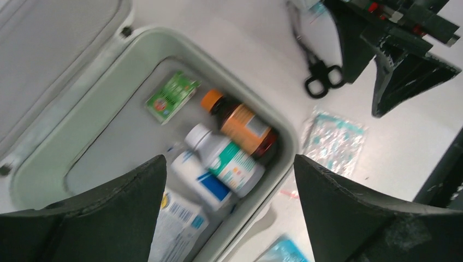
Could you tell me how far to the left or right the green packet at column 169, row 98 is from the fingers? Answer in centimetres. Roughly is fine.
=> 8 centimetres to the left
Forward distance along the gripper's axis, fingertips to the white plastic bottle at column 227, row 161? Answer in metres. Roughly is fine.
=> 0.07 metres
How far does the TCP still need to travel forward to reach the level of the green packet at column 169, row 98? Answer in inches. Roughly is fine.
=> 6 inches
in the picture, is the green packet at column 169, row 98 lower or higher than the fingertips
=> higher
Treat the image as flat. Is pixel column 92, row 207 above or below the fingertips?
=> below
